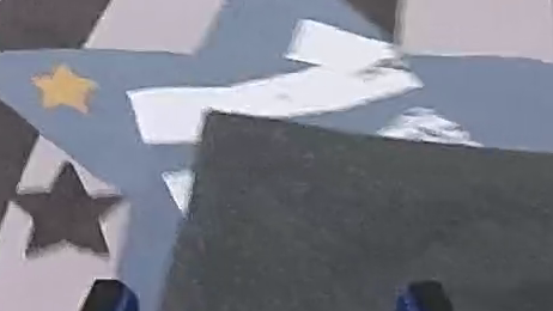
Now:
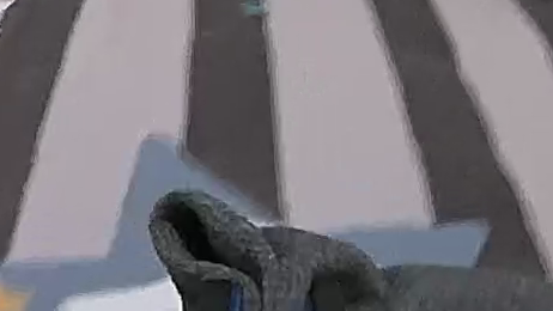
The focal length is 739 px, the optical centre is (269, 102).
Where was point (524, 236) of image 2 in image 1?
out of view
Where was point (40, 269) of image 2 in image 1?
[115, 58]
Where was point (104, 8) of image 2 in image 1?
out of view
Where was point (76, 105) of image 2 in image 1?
out of view
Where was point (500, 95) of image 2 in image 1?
out of view
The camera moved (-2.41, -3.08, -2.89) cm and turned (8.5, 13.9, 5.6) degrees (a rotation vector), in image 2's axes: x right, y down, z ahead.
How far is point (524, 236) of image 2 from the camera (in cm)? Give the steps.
Match in image 1: out of view, so can't triangulate
Depth by eye ≈ 28.6 cm
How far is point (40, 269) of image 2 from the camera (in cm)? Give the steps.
Match in image 1: (115, 58)
Lens distortion: too large to triangulate
Depth by eye ≈ 24.4 cm
